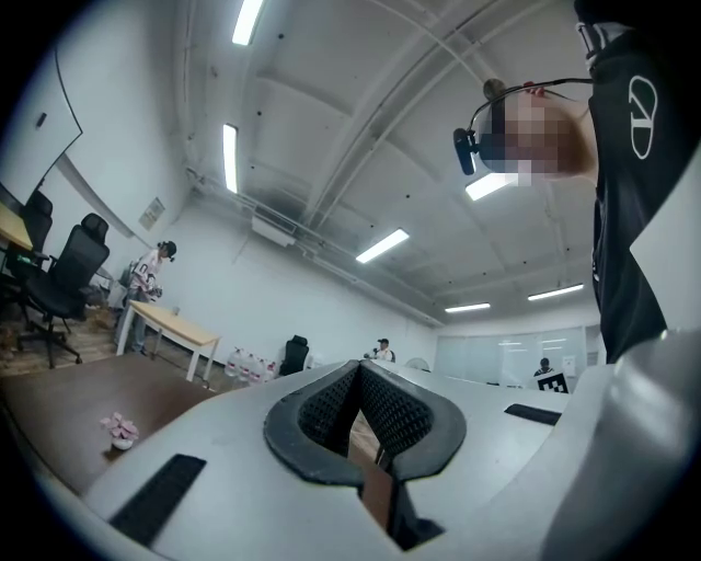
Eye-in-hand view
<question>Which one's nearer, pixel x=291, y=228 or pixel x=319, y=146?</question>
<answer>pixel x=319, y=146</answer>
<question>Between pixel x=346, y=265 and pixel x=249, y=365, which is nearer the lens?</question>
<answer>pixel x=249, y=365</answer>
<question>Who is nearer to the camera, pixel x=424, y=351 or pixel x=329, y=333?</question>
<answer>pixel x=329, y=333</answer>
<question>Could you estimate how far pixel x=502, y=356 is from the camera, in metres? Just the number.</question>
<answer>3.49</answer>
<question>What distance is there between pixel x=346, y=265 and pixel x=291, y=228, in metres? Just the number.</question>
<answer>1.73</answer>
